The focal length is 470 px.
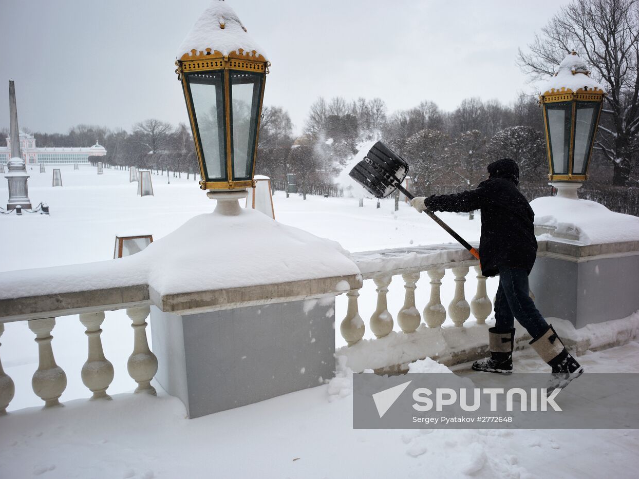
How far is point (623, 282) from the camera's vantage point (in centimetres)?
441

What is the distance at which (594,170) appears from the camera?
29.5m

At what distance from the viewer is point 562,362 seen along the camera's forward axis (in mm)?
3375

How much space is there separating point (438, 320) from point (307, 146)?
2766cm

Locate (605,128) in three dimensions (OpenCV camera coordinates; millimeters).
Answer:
(14303, -5552, 23169)

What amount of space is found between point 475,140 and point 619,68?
8082mm

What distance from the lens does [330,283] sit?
2802mm

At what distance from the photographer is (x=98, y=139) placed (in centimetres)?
4111

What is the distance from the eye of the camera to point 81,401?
265cm

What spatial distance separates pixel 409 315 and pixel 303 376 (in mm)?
1104

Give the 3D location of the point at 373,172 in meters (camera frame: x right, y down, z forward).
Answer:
(0.44, -0.55, 3.85)

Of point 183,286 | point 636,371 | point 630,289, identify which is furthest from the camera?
point 630,289

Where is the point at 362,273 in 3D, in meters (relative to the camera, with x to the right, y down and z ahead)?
(0.31, 0.24, 3.35)

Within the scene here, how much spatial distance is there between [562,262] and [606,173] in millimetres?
28516

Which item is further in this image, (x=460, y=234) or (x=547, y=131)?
(x=460, y=234)

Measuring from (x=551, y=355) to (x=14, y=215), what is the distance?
1845 cm

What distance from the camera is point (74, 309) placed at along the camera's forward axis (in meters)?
2.51

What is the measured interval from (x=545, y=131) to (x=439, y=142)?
18.0 m

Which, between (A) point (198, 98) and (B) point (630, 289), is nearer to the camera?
(A) point (198, 98)

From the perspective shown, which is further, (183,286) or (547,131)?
(547,131)

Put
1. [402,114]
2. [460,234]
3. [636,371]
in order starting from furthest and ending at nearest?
[402,114] → [460,234] → [636,371]

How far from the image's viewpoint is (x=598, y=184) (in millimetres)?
20855

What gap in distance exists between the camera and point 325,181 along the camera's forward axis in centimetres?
2908
